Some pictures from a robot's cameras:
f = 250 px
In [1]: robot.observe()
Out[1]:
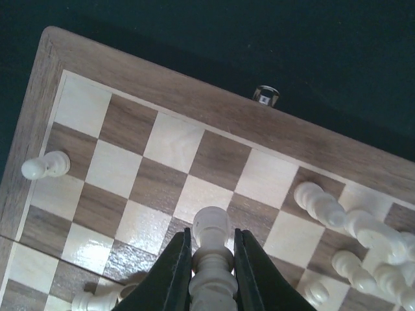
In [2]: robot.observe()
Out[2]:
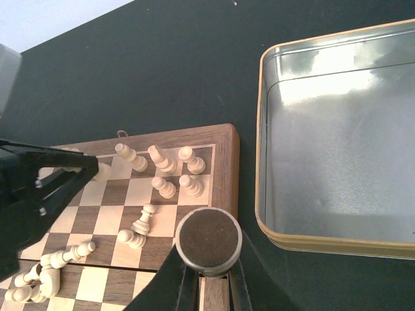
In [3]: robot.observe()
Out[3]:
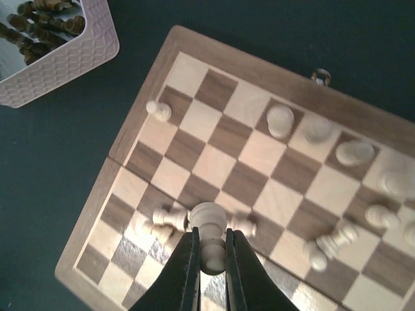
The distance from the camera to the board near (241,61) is 22 cm.
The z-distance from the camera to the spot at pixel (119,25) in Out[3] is 28 cm.
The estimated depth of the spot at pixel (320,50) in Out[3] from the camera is 22 cm.
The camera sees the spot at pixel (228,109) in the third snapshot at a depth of 22 cm.
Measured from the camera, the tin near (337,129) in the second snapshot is 25 cm away.
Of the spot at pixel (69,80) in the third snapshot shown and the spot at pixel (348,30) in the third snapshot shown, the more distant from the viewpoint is the spot at pixel (69,80) in the third snapshot shown.
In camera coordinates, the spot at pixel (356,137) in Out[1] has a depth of 17 cm.
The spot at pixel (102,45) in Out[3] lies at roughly 26 cm from the camera.
